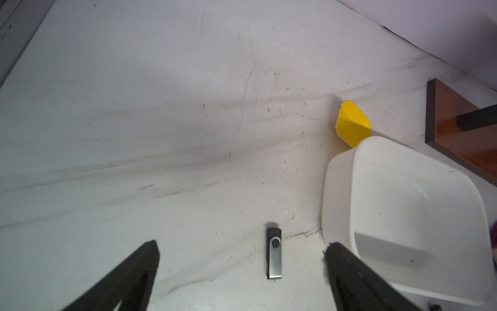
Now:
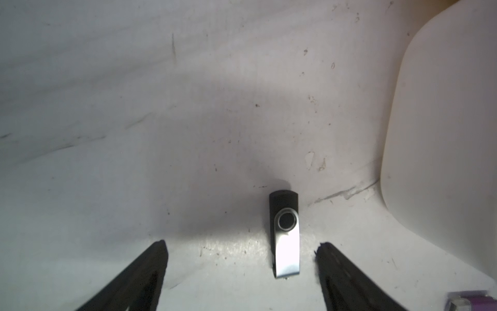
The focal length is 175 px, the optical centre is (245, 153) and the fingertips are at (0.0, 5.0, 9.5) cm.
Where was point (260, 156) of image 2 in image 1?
[263, 208]
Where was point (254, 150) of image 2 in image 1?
[260, 204]
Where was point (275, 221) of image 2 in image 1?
[270, 243]
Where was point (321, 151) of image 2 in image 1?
[292, 209]
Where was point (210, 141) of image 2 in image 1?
[240, 198]
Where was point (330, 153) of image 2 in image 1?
[296, 210]
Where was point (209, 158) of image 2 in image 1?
[239, 206]
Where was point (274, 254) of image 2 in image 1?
[268, 264]
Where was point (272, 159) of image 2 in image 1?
[269, 210]
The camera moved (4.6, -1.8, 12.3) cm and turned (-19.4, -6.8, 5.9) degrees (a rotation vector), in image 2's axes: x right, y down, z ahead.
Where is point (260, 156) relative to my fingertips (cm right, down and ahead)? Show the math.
Same point in image 1: (263, 208)
Lens distortion: small
With the camera's turn undone = (263, 208) rotated by (19.4, 6.8, -5.9) degrees = (286, 144)
Shift in x = 286 - 260 = 26 px
Pixels from centre = 286 - 245 = 41 px
Depth = (focal length × move right - pixels from centre × move ahead) / shift = (175 × 4.6 - 41 × 12.3) / 26 = (805 - 504.3) / 26 = 300.7 / 26 = 11.6 cm
Right of the camera = (x - centre x) × depth / focal length = (260 - 245) × 11.6 / 175 = 1.0 cm
Down from the camera = (y - centre y) × depth / focal length = (156 - 153) × 11.6 / 175 = 0.2 cm
Offset = (right, down, depth) - fingertips = (1.0, 0.2, 11.6) - (0.0, 5.0, 9.5) = (1.0, -4.8, 2.1) cm
If I closed now, would that point be between the fingertips? no
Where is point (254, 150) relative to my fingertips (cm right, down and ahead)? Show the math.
Same point in image 1: (260, 204)
Lens distortion: small
With the camera's turn undone = (260, 204) rotated by (19.4, 6.8, -5.9) degrees = (283, 141)
Shift in x = 283 - 254 = 29 px
Pixels from centre = 283 - 245 = 38 px
Depth = (focal length × move right - pixels from centre × move ahead) / shift = (175 × 4.6 - 38 × 12.3) / 29 = (805 - 467.4) / 29 = 337.6 / 29 = 11.6 cm
Right of the camera = (x - centre x) × depth / focal length = (254 - 245) × 11.6 / 175 = 0.6 cm
Down from the camera = (y - centre y) × depth / focal length = (150 - 153) × 11.6 / 175 = -0.2 cm
Offset = (right, down, depth) - fingertips = (0.6, -0.2, 11.6) - (0.0, 5.0, 9.5) = (0.6, -5.2, 2.1) cm
If I closed now, would that point be between the fingertips? no
